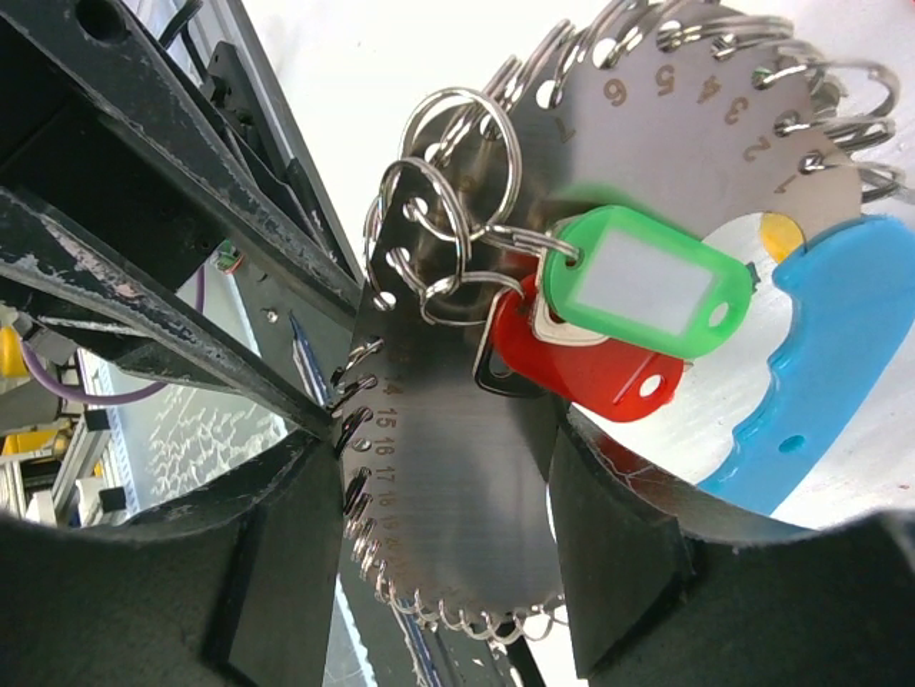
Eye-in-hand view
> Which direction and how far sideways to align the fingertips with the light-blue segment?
Estimate: 7.9 cm to the right.
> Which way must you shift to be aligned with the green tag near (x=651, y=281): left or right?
Right for the green tag near (x=651, y=281).
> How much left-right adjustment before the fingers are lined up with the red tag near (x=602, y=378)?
Something like 3.1 cm to the right.
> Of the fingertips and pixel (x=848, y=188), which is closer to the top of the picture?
Pixel (x=848, y=188) is nearer the top of the picture than the fingertips.
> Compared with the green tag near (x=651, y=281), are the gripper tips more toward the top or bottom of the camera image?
The gripper tips are closer to the bottom edge than the green tag near (x=651, y=281).
